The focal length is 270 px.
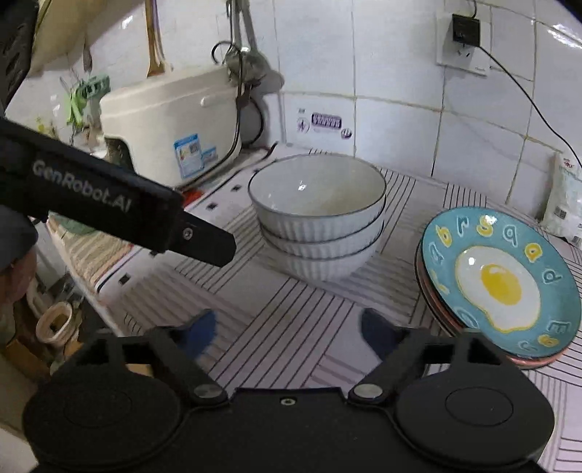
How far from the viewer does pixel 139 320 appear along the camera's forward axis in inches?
9.73

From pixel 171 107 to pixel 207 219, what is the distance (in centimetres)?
17.9

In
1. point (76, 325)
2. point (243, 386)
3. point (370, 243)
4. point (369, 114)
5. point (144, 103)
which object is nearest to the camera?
point (243, 386)

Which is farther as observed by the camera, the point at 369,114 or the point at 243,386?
the point at 369,114

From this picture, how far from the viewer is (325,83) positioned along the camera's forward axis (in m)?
0.406

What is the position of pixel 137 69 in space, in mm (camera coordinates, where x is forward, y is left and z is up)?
(599, 466, 565)

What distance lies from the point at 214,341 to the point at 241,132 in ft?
1.539

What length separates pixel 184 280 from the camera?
0.284m

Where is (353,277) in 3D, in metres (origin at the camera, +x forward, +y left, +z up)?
(0.266, -0.065, -0.025)

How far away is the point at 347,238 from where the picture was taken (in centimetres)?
19.5

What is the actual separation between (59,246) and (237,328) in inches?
18.42

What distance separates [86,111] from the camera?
0.718 meters

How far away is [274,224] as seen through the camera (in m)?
0.200

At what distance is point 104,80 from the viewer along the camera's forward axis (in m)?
0.677

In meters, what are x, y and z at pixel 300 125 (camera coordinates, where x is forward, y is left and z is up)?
(0.489, -0.024, 0.247)

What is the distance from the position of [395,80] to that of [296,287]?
352 millimetres

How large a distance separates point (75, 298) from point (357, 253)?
66.96 inches

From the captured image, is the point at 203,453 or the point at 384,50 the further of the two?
the point at 384,50

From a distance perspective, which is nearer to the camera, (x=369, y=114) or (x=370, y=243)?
(x=370, y=243)

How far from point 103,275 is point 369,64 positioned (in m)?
0.507

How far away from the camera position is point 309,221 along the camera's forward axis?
183 millimetres

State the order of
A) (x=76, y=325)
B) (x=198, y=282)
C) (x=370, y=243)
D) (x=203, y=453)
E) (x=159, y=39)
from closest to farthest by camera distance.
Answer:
(x=203, y=453) < (x=370, y=243) < (x=198, y=282) < (x=159, y=39) < (x=76, y=325)

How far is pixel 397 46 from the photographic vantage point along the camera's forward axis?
0.298 m
